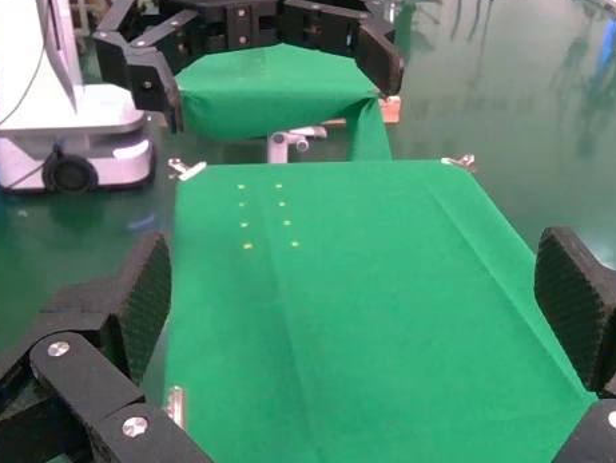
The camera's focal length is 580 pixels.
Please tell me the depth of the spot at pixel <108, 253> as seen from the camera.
Roughly 1.719 m.

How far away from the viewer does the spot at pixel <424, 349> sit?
Roughly 0.741 m.

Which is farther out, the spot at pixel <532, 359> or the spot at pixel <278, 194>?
The spot at pixel <278, 194>.

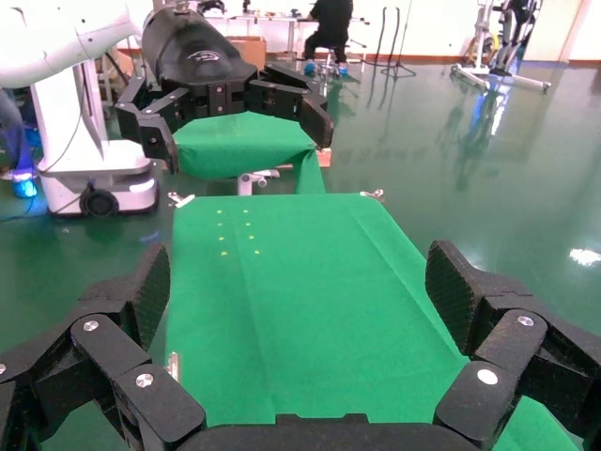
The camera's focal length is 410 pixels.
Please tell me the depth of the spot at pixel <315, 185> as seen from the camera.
Roughly 1.463 m.

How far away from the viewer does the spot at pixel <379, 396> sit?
Roughly 0.627 m.

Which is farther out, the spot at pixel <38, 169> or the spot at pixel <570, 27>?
The spot at pixel <570, 27>.

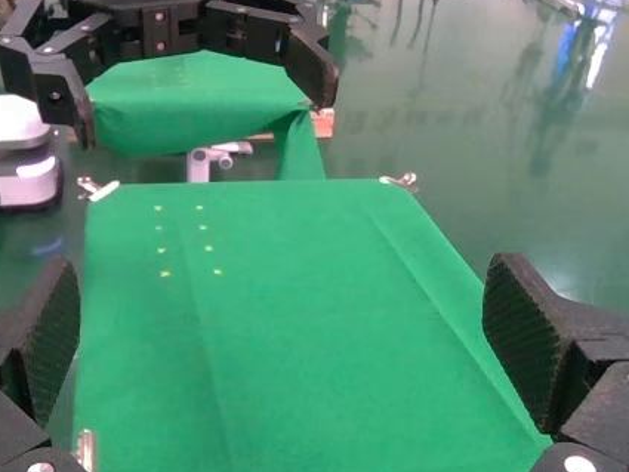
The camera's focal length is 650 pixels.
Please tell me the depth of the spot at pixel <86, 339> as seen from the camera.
Roughly 0.747 m.

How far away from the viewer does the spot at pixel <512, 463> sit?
Roughly 0.683 m.

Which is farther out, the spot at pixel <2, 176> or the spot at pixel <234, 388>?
The spot at pixel <2, 176>.

